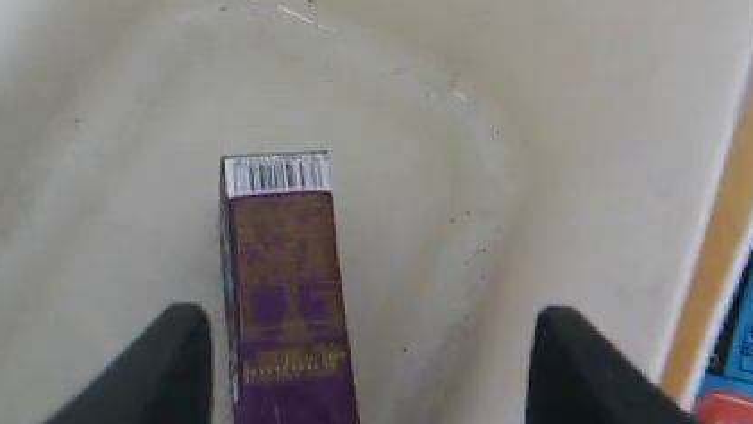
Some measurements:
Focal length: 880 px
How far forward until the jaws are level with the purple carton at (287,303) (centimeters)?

10.6 centimetres.

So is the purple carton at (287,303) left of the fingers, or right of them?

Left.

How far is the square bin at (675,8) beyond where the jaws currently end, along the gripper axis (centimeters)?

9.8 centimetres.

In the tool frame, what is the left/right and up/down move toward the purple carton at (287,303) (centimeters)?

2.5 centimetres left and 5.5 centimetres down.

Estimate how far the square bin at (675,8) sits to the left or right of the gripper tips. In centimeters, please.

6.8 centimetres right.

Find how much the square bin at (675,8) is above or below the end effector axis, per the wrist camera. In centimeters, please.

2.7 centimetres up.

